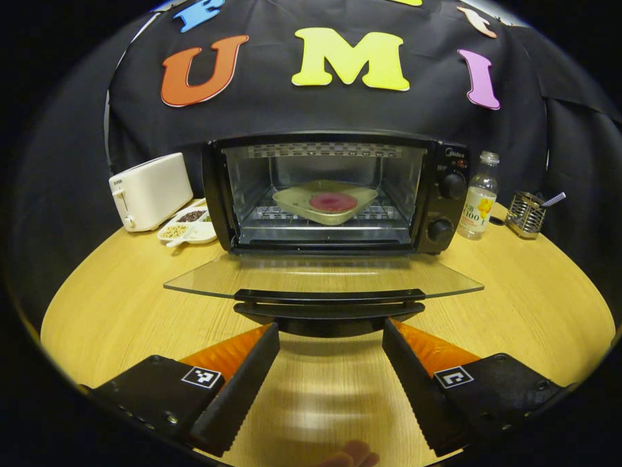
Prompt: Which one is more distant from the lens: the spot at (343, 301) or the tray at (324, 200)? Use a full sentence.
Response: For the spot at (343, 301) versus the tray at (324, 200), the deeper object is the tray at (324, 200).

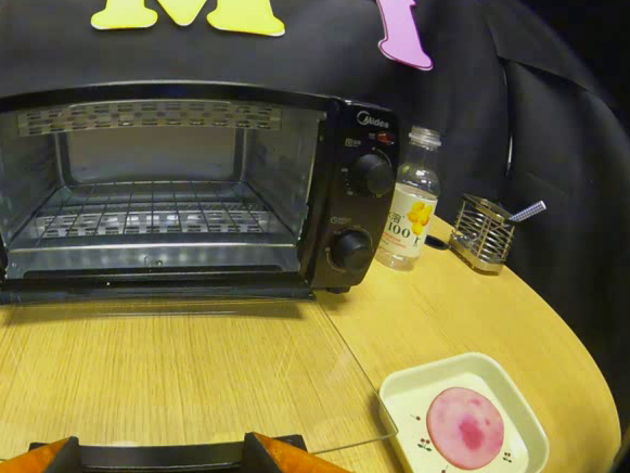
Prompt: Which one is more distant from the lens: the white square plate at (408, 391) or the spot at (371, 254)? Use a full sentence.
Response: For the white square plate at (408, 391) versus the spot at (371, 254), the deeper object is the spot at (371, 254).

